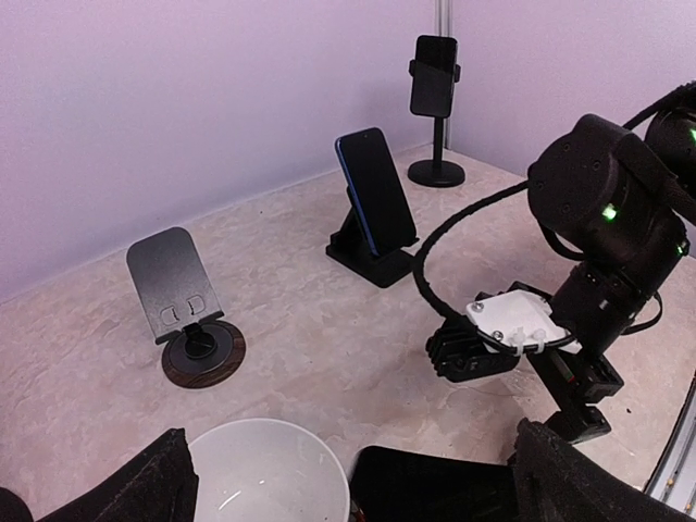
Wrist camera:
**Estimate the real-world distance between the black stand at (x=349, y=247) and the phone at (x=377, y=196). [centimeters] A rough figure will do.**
Roughly 10 centimeters.

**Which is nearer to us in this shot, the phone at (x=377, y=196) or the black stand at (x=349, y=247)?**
The phone is in front.

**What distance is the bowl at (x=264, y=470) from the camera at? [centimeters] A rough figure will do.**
Close to 23 centimeters.

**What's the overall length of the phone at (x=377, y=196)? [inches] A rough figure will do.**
Around 6 inches, longest side.

